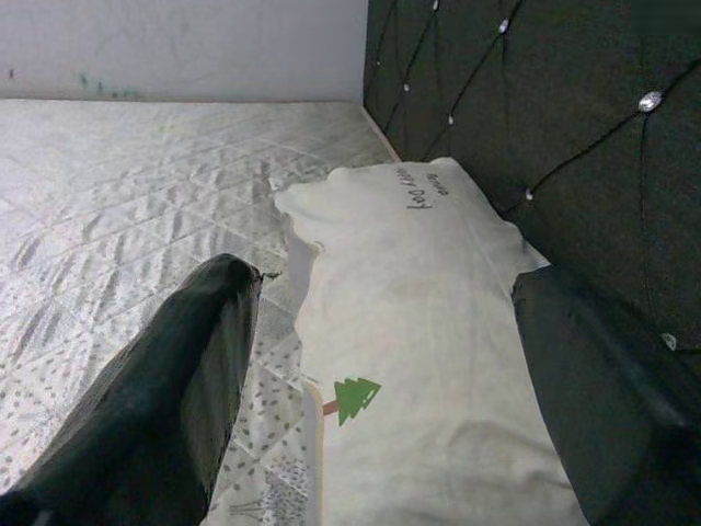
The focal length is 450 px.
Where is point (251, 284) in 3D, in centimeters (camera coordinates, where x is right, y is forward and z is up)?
(-2.1, 9.5, -0.6)

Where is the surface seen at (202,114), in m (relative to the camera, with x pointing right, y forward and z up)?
(-0.433, 1.288, 0.415)

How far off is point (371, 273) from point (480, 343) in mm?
135

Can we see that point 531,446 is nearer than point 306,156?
Yes

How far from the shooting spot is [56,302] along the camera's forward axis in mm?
622

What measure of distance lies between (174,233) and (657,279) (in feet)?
2.307

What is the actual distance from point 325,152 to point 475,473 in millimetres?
904

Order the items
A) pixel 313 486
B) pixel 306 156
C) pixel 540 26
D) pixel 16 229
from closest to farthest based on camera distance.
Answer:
pixel 313 486 → pixel 540 26 → pixel 16 229 → pixel 306 156

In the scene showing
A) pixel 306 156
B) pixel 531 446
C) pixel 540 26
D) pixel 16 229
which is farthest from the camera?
pixel 306 156

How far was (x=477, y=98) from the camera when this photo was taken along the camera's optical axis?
0.714 meters

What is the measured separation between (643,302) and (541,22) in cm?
36.2

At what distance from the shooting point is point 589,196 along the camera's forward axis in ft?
1.597

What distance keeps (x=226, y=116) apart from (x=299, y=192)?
70.9cm

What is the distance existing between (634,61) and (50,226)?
87.8 cm

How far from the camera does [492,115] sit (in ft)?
2.210

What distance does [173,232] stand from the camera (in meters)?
0.784

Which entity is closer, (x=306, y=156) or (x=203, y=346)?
(x=203, y=346)

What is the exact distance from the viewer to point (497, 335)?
399 mm

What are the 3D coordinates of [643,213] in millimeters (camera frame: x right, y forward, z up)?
(278, 422, 42)

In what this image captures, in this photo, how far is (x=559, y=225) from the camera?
1.774ft

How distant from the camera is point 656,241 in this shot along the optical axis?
0.408 meters

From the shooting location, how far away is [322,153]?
3.643ft

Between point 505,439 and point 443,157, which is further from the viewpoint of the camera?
point 443,157
